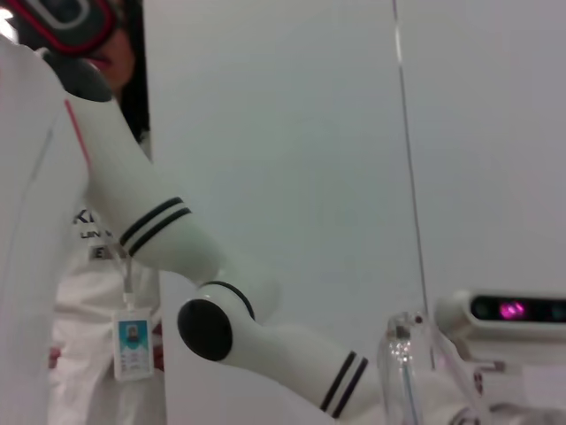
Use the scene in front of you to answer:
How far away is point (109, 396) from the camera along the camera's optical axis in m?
0.793

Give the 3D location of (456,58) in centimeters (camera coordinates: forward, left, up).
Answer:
(77.5, -24.1, 22.3)

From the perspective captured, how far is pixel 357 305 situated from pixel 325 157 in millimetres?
218

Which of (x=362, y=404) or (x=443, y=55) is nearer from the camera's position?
(x=362, y=404)

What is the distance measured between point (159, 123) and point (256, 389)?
1.361 feet

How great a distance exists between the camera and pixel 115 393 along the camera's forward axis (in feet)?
2.611

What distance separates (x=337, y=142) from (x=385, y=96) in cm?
9.5

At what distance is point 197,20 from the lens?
83.4 centimetres

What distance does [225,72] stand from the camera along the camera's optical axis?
0.809 meters

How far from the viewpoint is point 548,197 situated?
747 mm

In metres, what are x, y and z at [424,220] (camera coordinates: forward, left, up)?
(0.756, -0.190, -0.010)

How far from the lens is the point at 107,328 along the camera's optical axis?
2.693 feet

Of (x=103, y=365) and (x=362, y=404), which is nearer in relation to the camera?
(x=362, y=404)

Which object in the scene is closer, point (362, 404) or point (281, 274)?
point (362, 404)

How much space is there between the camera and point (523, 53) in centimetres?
76.8

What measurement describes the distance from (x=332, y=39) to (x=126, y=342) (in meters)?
0.549

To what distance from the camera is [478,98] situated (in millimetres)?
764
